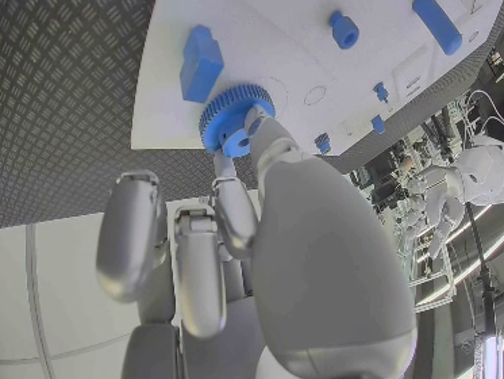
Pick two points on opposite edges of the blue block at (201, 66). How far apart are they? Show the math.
Real size: about 3.0 cm
Endpoints: (196, 102), (208, 28)
Apparent size = sqrt((208 - 196)^2 + (102 - 28)^2) = 75 px
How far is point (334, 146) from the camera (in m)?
0.34
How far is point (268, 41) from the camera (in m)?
0.10
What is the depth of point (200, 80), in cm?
6.9
